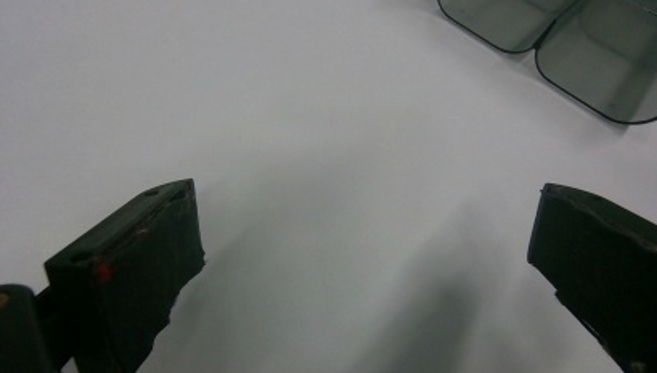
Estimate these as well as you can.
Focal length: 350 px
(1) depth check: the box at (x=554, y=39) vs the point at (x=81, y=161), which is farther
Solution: the box at (x=554, y=39)
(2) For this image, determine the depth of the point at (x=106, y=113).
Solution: 0.131 metres
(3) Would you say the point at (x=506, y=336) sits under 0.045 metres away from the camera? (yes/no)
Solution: no
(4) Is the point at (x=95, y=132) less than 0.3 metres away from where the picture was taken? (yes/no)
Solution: yes
